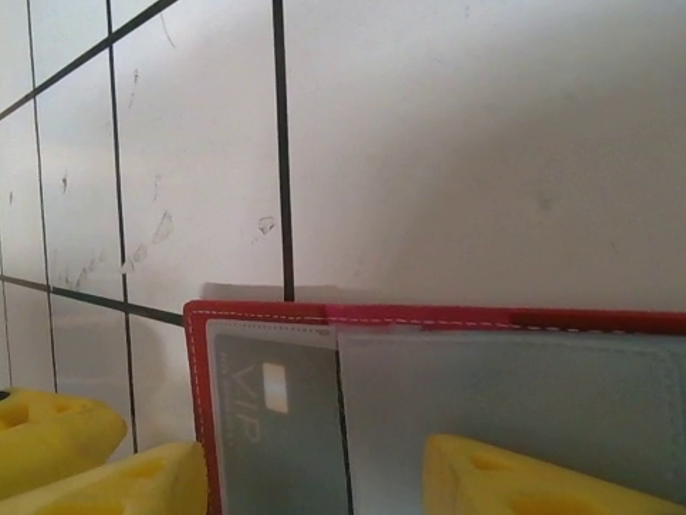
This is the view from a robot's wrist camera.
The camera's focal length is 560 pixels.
### I want to know how far the point at (245, 78) is from the camera. (in cm) Just the number.
14.3

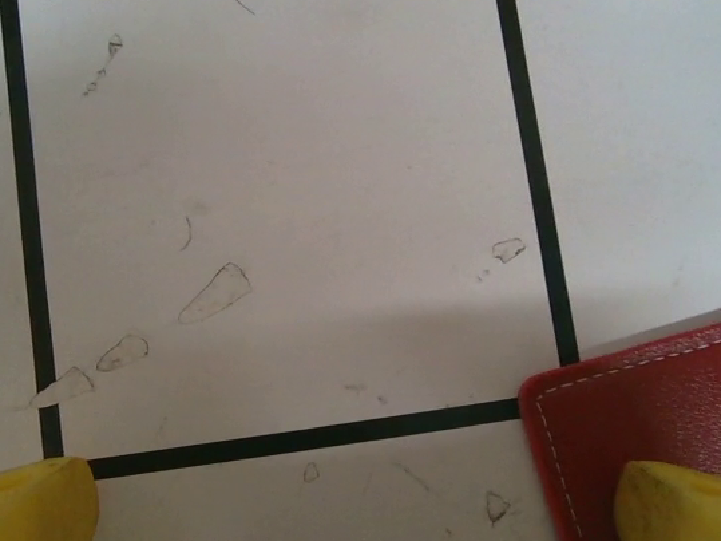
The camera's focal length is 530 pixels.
### I want to know how far the point at (273, 72) is from the camera. (in cm) Just the number.
10.7

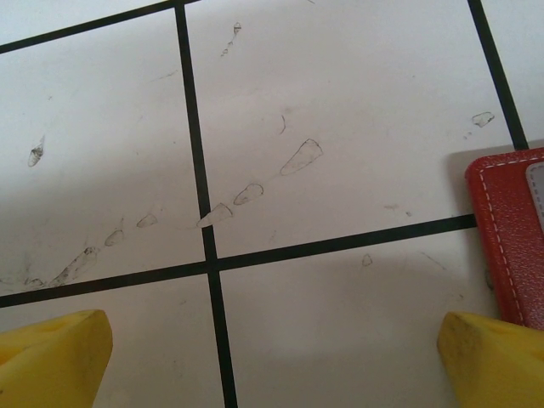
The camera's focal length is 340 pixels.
### I want to know how far the point at (142, 269) is from the camera. (in cm) Just the number.
11.2

